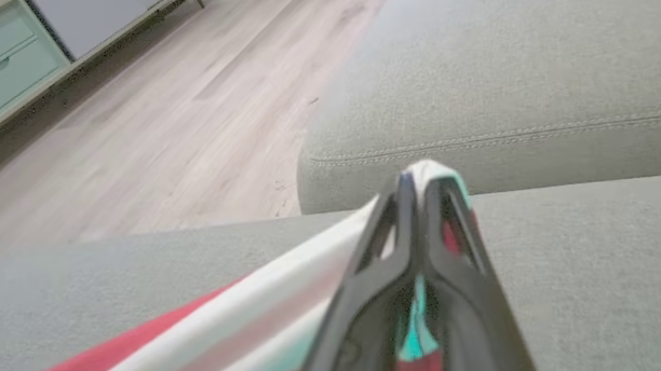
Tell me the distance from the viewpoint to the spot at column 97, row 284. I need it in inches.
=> 19.1
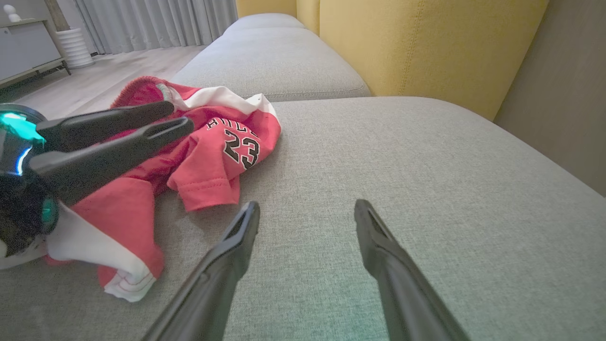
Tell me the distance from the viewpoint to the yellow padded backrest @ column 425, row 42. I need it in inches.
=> 18.6
